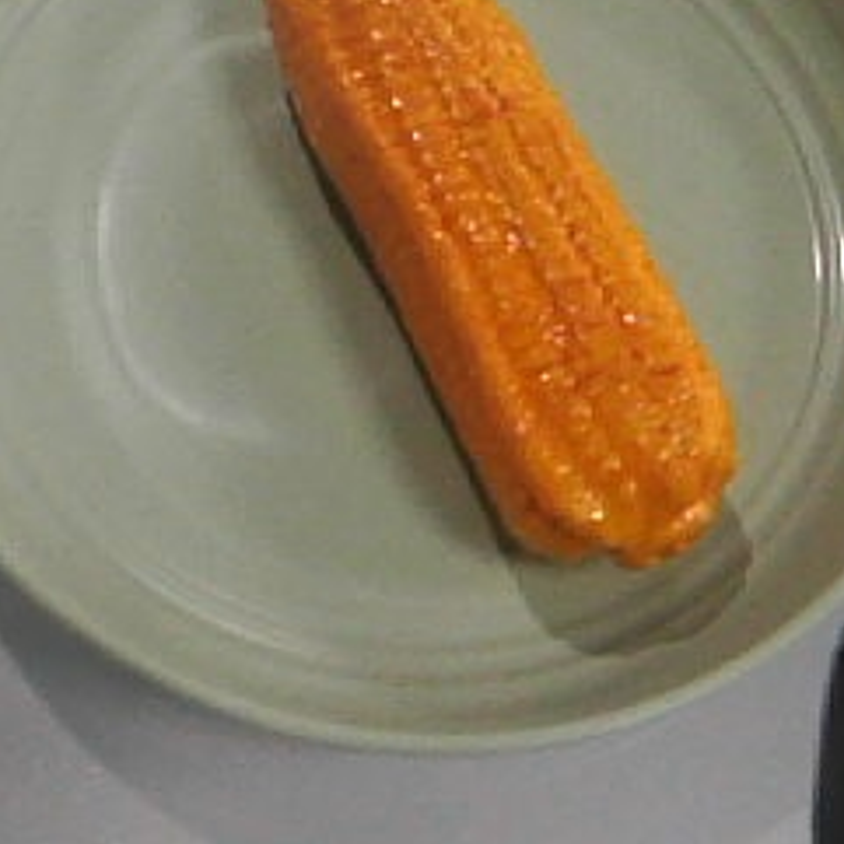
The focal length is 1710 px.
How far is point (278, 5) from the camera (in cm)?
31.0
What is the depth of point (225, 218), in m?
0.32
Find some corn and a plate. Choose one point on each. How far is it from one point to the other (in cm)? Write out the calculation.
Corn: pixel (551, 337), depth ~ 27.7 cm
Plate: pixel (155, 379), depth ~ 30.6 cm
Offset in the image plane ~ 6.8 cm
Depth offset = 30.6 - 27.7 = 2.9 cm
Total distance = sqrt(offset in the image plane**2 + depth offset**2) = sqrt(6.8**2 + 2.9**2) = 7.4 cm
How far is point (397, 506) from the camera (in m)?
0.30
